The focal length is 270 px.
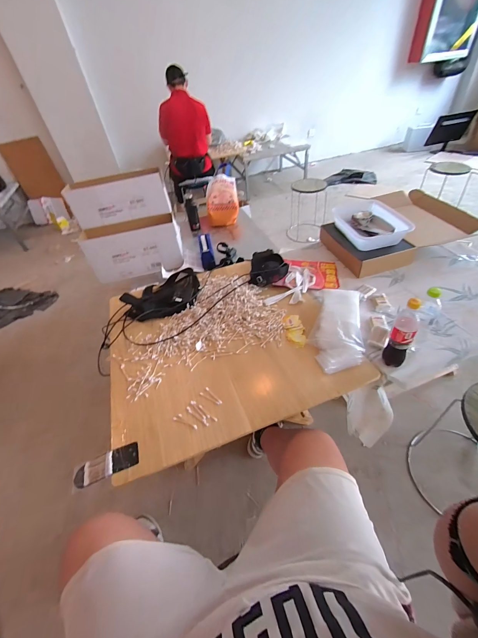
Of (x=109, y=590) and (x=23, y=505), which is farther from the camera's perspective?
(x=23, y=505)

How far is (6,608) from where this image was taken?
91.8 cm

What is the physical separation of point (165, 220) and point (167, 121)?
1.298 meters

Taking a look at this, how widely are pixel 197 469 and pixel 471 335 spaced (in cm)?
108.9

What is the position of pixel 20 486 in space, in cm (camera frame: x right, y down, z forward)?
(-89.6, 68.3, 117.0)

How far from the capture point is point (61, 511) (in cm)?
109.7

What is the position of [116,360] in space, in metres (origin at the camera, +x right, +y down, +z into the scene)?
(-0.411, 0.138, 0.940)

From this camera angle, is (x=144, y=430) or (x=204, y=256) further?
(x=204, y=256)

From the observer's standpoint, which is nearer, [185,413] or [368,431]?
[185,413]

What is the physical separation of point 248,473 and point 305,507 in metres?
0.630

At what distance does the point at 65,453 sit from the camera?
4.092 feet

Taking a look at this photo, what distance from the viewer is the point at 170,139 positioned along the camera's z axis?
2.107 meters

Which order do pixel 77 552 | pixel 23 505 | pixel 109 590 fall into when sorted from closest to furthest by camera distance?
1. pixel 109 590
2. pixel 77 552
3. pixel 23 505

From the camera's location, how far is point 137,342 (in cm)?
99.0

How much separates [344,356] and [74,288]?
2.055 metres

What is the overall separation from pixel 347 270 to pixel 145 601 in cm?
113.0

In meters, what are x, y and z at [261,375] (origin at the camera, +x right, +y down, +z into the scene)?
(0.071, 0.175, 0.874)

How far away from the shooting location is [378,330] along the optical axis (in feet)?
2.915

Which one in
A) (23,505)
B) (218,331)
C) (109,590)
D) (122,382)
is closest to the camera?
(109,590)

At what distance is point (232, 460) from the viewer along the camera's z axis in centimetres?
114.5

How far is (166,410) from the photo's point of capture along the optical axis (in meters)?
0.800

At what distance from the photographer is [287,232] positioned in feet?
7.642

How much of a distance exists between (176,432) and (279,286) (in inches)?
26.10
